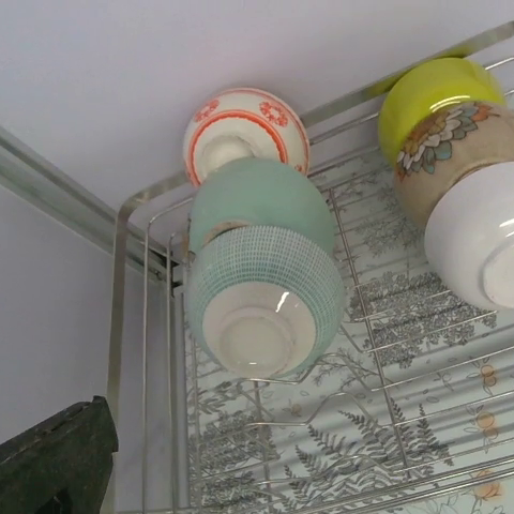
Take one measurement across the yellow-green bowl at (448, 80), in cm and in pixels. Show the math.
Physical size ≈ 9.7 cm
Edges: (379, 128), (486, 71)
Size in pixels = √((486 - 379)² + (128 - 71)²) = 121 px
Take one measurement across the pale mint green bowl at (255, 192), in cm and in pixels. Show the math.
Physical size ≈ 10.1 cm
Edges: (193, 205), (327, 206)
Size in pixels = √((327 - 193)² + (206 - 205)²) = 134 px
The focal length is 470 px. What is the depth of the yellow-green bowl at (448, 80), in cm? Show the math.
Distance from the camera = focal length × physical size / size in pixels = 470 × 9.7 / 121 = 37.7 cm
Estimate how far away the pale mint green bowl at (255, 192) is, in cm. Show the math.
Distance from the camera = focal length × physical size / size in pixels = 470 × 10.1 / 134 = 35.4 cm
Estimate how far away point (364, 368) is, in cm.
39.9
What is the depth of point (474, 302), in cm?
32.0
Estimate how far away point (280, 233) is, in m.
0.304
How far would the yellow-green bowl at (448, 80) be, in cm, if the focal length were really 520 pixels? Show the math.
Distance from the camera = focal length × physical size / size in pixels = 520 × 9.7 / 121 = 41.7 cm
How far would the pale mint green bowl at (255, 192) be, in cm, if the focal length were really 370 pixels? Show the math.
Distance from the camera = focal length × physical size / size in pixels = 370 × 10.1 / 134 = 27.9 cm
